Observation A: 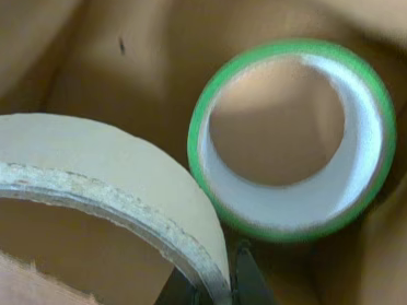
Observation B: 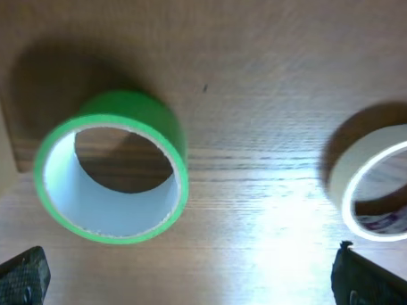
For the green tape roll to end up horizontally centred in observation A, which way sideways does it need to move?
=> left
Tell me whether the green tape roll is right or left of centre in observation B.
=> left
